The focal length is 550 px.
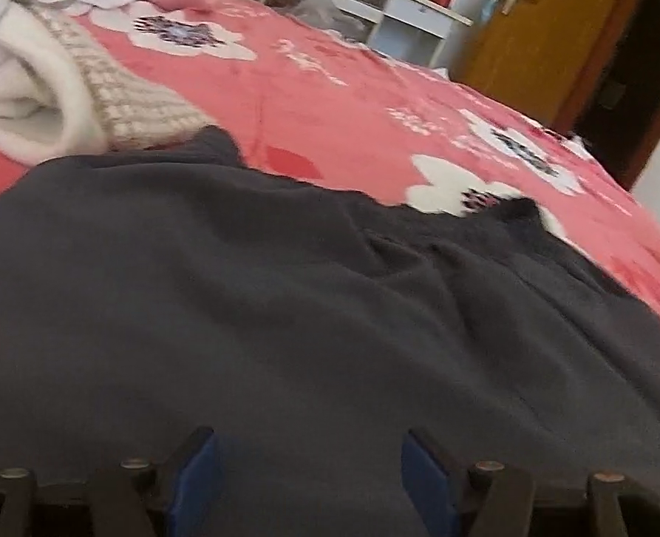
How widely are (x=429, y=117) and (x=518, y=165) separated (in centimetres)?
14.2

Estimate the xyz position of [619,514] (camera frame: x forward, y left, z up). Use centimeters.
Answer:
(7.6, -4.9, -4.0)

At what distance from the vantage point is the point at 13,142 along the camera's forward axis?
26.8cm

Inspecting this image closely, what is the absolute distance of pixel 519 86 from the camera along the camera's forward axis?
234.1cm

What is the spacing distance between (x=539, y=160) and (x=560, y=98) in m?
2.000

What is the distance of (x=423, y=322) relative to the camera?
24.7 cm

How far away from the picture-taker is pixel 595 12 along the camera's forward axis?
7.453ft

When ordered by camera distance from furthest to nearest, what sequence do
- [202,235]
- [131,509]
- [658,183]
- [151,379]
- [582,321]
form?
[658,183]
[582,321]
[202,235]
[151,379]
[131,509]

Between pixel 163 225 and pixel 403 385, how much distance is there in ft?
0.398

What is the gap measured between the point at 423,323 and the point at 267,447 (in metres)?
0.109

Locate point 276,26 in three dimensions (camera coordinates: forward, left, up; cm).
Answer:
(93.3, 9.3, 44.1)

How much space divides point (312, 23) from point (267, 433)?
1.793 m

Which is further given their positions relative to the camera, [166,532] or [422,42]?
[422,42]

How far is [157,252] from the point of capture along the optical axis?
0.704 feet

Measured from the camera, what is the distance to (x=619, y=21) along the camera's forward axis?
2.349m

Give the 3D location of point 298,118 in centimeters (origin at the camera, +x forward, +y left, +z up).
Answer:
(51.7, 2.9, 14.4)

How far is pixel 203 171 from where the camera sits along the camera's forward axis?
0.907ft

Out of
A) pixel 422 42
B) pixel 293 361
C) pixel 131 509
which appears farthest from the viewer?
pixel 422 42

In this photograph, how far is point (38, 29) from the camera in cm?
27.7

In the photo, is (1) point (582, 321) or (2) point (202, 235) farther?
(1) point (582, 321)

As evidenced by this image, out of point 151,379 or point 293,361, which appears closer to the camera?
point 151,379

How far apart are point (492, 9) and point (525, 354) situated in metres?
2.209

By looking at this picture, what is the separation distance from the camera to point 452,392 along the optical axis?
209 millimetres
